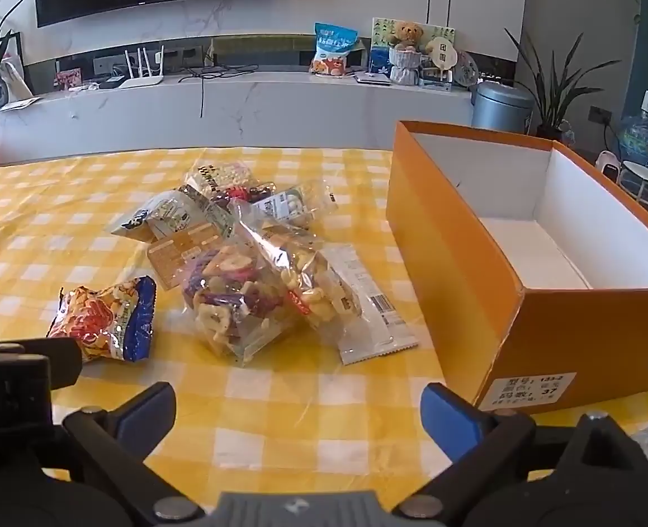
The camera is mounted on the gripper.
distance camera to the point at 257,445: 0.24 m
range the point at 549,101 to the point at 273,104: 1.34 m
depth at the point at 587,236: 0.39 m
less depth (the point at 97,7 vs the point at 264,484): the point at 264,484
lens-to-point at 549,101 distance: 1.76 m
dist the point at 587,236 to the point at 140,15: 2.03 m
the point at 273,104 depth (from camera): 1.66 m
